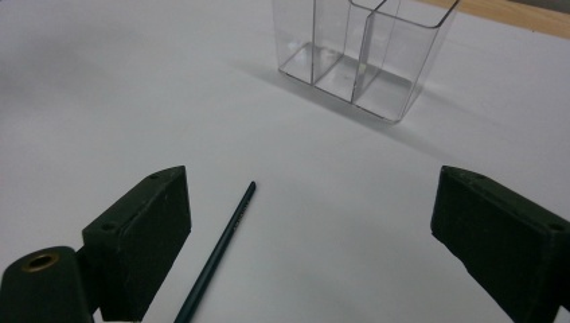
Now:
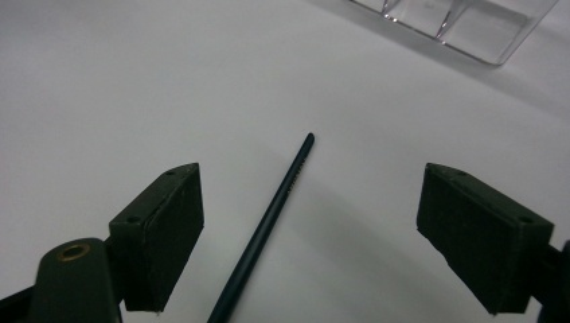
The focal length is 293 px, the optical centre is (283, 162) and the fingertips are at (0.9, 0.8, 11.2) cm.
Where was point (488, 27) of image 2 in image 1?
[390, 93]
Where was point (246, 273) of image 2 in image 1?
[199, 295]
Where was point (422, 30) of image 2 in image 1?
[341, 96]
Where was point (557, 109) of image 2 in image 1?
[437, 153]
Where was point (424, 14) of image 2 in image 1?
[344, 84]
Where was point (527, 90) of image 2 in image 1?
[417, 140]
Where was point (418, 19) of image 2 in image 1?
[340, 88]
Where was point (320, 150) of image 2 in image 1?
[261, 194]
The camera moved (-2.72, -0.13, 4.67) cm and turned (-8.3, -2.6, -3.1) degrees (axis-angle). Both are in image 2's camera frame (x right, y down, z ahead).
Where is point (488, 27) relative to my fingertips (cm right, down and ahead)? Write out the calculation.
In image 1: (390, 93)
Lens distortion: small
With the camera's turn undone = (390, 93) rotated by (8.3, 2.6, 3.1) degrees = (416, 51)
Shift in x = 416 − 488 = -72 px
Pixels from centre = 416 − 283 = 133 px
Depth = (focal length × move right − pixels from centre × move ahead) / shift = (293 × (-2.72) − 133 × 4.67) / (-72) = (-796.96 − 621.11) / (-72) = -1418.07 / (-72) = 19.7 cm
Right of the camera ≈ 14.0 cm
Down from the camera ≈ -9.2 cm
Offset = (right, down, depth) − fingertips = (14.0, -9.2, 19.7) − (0.9, 0.8, 11.2) = (13.1, -10.0, 8.5) cm
If I closed now, would that point be between the fingertips? no
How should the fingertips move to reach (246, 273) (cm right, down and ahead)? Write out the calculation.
In image 1: (199, 295)
Lens distortion: small
With the camera's turn undone = (199, 295) rotated by (8.3, 2.6, 3.1) degrees = (212, 241)
Shift in x = 212 − 246 = -34 px
Pixels from centre = 212 − 283 = -71 px
Depth = (focal length × move right − pixels from centre × move ahead) / shift = (293 × (-2.72) − (-71) × 4.67) / (-34) = (-796.96 − (-331.57)) / (-34) = -465.39 / (-34) = 13.7 cm
Right of the camera = (x − centre x) × depth / focal length = (246 − 283) × 13.7 / 293 = -1.7 cm
Down from the camera = (y − centre y) × depth / focal length = (273 − 162) × 13.7 / 293 = 5.2 cm
Offset = (right, down, depth) − fingertips = (-1.7, 5.2, 13.7) − (0.9, 0.8, 11.2) = (-2.6, 4.4, 2.5) cm
If I closed now, would that point be between the fingertips? no
